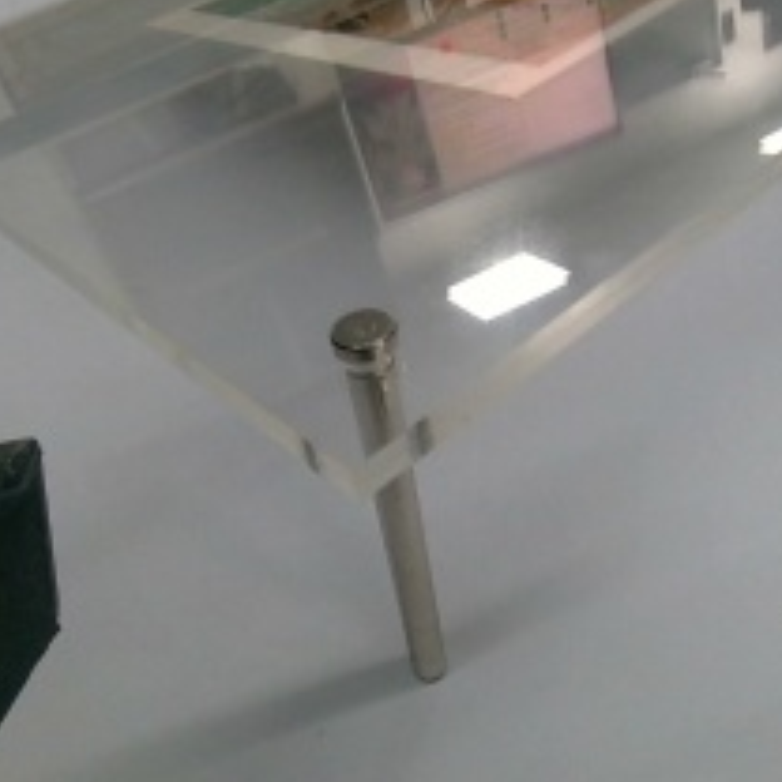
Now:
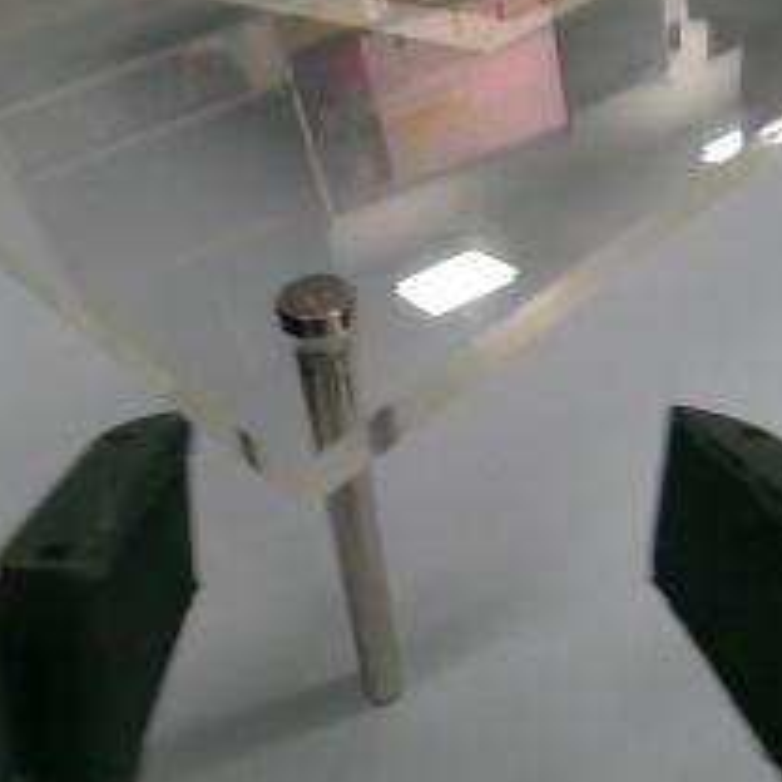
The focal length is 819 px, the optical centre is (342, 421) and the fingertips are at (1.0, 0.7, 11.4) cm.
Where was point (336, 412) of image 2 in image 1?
[382, 423]
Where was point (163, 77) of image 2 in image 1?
[215, 94]
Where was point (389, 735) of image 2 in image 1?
[437, 713]
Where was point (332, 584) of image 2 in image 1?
[383, 572]
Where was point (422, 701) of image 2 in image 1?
[471, 680]
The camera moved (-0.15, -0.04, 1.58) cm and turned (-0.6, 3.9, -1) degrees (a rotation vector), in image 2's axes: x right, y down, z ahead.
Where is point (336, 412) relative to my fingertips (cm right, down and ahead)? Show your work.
Match in image 1: (382, 423)
Lens distortion: small, but the parallax is too slight for a reliable depth
Depth by eye ≈ 8.2 cm
Right of the camera = (x − centre x) × depth / focal length = (336 − 342) × 8.2 / 819 = -0.1 cm
Down from the camera = (y − centre y) × depth / focal length = (412 − 421) × 8.2 / 819 = -0.1 cm
From the fingertips = (right, down, depth) − fingertips = (-0.1, -0.1, 8.2) − (1.0, 0.7, 11.4) = (-1.1, -0.8, -3.2) cm
If I closed now, would that point be between the fingertips? maybe
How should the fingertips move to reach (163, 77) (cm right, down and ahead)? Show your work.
Match in image 1: (215, 94)
Lens distortion: small
Corrected for the turn = (215, 94) rotated by (0.6, -3.9, 1) degrees = (162, 77)
Shift in x = 162 − 163 = -1 px, too small to triangulate
Depth by eye ≈ 21.8 cm
Right of the camera = (x − centre x) × depth / focal length = (163 − 342) × 21.8 / 819 = -4.8 cm
Down from the camera = (y − centre y) × depth / focal length = (77 − 421) × 21.8 / 819 = -9.2 cm
From the fingertips = (right, down, depth) − fingertips = (-4.8, -9.2, 21.8) − (1.0, 0.7, 11.4) = (-5.8, -9.9, 10.4) cm
If I closed now, would that point be between the fingertips? no
